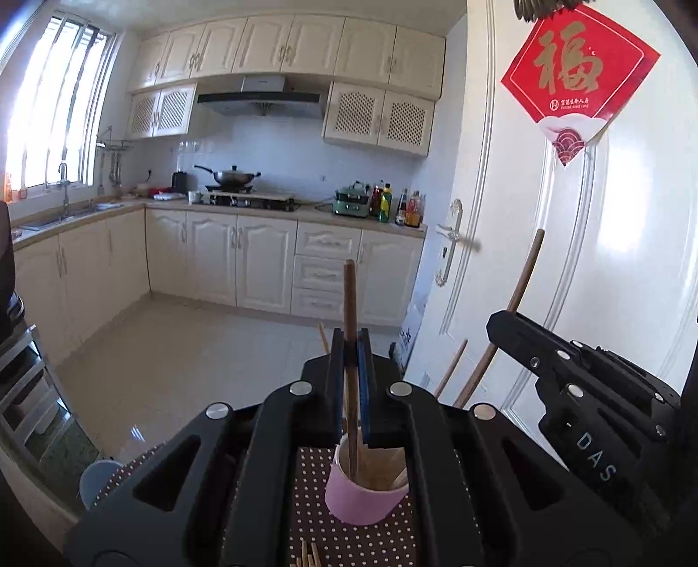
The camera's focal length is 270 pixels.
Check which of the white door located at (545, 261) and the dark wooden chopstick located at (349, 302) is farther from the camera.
the white door
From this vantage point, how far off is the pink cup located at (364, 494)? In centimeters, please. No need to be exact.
~16 cm
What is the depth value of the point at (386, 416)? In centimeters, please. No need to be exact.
~7 cm
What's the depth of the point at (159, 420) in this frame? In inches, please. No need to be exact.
~31 in
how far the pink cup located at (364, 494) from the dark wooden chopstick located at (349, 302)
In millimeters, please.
~166 mm
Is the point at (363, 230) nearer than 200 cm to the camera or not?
yes
